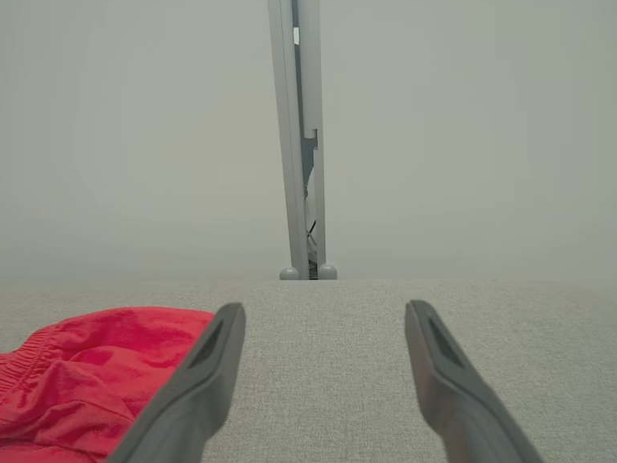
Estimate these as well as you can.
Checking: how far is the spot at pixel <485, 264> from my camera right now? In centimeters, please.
Close to 79.2 centimeters.
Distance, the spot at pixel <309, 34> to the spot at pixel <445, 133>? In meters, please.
I get 0.277 meters.
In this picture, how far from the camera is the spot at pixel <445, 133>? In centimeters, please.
The camera is 70.6 centimeters from the spot at pixel <445, 133>.
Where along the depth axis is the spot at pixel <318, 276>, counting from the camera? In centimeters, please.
Depth: 83.3 centimeters.
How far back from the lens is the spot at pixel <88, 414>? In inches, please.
That's 9.2 inches.
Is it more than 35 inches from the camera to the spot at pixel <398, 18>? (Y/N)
N
